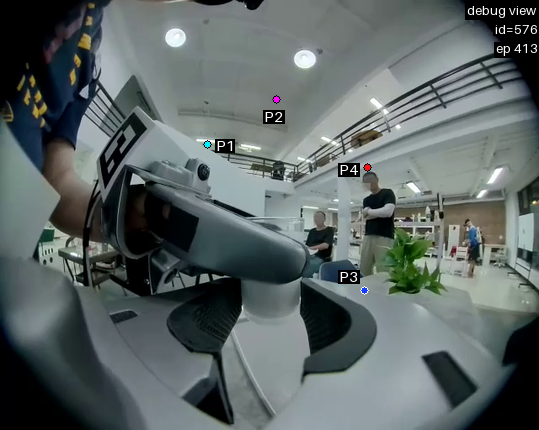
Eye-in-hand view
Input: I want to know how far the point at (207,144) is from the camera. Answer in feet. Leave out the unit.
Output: 20.9
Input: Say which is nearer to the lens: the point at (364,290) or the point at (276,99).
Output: point at (364,290)
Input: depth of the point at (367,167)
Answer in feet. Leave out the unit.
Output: 7.5
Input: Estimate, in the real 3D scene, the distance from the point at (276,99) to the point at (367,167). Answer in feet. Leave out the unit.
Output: 15.1
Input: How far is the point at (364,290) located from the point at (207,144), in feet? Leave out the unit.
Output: 27.7
